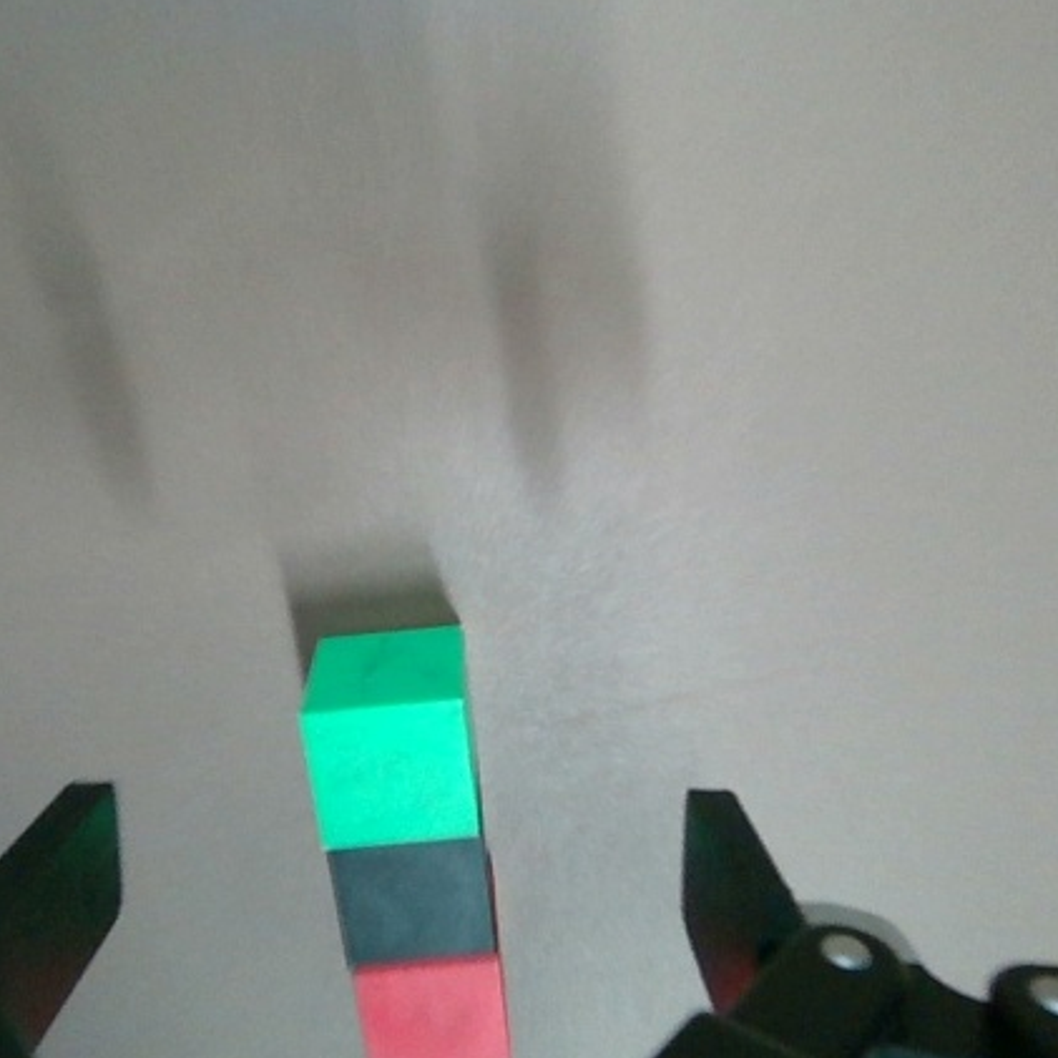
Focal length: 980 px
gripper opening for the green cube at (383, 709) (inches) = 1.3
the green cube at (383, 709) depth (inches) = 7.5
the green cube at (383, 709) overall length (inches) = 1.8
